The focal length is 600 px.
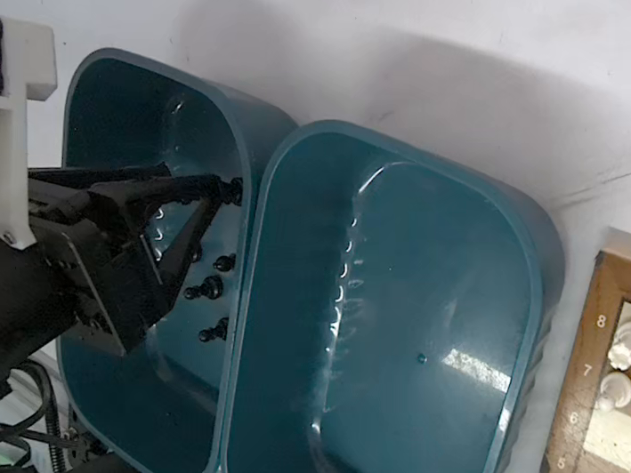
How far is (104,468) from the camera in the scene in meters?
0.53

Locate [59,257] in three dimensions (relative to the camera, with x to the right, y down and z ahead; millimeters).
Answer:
(-104, 10, 309)

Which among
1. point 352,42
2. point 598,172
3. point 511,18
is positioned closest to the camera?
point 598,172

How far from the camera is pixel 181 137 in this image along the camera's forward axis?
1.553ft

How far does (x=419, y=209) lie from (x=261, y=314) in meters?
0.10

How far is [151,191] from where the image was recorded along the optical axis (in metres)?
0.34

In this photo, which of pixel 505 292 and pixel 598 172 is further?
pixel 505 292

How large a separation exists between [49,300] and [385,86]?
7.56 inches

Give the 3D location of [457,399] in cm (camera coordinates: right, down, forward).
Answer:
(8.2, 9.0, 33.9)

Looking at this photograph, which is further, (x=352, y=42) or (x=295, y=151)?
(x=352, y=42)

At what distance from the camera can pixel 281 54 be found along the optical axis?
15.91 inches

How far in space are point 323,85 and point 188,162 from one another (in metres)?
0.13

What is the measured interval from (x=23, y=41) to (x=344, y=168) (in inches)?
5.71

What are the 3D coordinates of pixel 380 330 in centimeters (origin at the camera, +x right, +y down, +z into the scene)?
(4.2, 5.4, 37.2)

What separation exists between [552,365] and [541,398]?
0.02 metres

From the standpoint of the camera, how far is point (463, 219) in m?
0.32

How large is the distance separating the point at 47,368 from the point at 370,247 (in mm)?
374

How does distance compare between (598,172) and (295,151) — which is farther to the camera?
(295,151)

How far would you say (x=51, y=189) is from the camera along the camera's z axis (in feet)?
1.10

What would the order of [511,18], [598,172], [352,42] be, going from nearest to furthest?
[598,172] < [511,18] < [352,42]

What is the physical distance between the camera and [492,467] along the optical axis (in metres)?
0.26

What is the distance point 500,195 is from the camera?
0.790 ft

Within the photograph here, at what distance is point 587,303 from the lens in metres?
0.27
